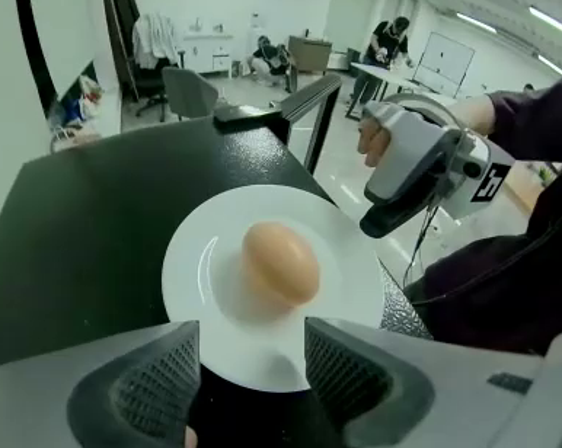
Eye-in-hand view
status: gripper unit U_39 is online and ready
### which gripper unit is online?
U_39

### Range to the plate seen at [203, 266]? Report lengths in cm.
around 14.9 centimeters

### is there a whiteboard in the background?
yes, there's a whiteboard at the back of the room.

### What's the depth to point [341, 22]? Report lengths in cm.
around 379.3 centimeters

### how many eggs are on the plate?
just one

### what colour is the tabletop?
the tabletop is black.

